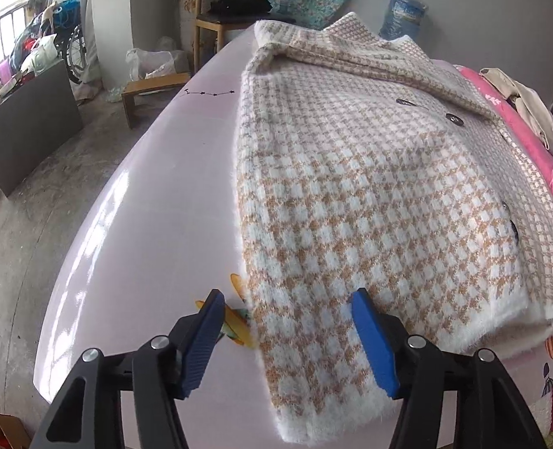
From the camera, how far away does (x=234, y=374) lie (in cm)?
10.2

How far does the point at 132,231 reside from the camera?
138 millimetres

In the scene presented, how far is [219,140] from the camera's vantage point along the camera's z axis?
0.630ft

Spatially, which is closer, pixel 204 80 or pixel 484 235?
pixel 484 235

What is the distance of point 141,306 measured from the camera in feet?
0.37

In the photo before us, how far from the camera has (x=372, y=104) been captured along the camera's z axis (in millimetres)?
204

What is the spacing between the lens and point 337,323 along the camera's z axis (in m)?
0.10

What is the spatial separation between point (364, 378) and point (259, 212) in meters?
0.09

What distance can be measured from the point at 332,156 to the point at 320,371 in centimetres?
12.4

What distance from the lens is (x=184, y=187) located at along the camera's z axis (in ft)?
0.53

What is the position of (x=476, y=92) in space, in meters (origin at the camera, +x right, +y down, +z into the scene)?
(0.402, -0.276, 0.343)

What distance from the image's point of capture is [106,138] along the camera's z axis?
0.91 m

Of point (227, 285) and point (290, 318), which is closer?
point (290, 318)

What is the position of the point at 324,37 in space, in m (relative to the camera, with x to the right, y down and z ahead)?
(0.071, -0.300, 0.319)

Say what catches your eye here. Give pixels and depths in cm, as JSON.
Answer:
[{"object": "small wooden stool", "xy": [157, 84], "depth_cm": 84.9}, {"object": "pale pink bed sheet", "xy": [156, 200], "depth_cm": 15.2}, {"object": "coat", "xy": [370, 183], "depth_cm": 14.4}]

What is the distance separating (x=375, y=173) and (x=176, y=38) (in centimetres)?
183.3

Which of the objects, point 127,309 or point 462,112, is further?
point 462,112

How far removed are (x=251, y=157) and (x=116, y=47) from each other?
1.61 meters
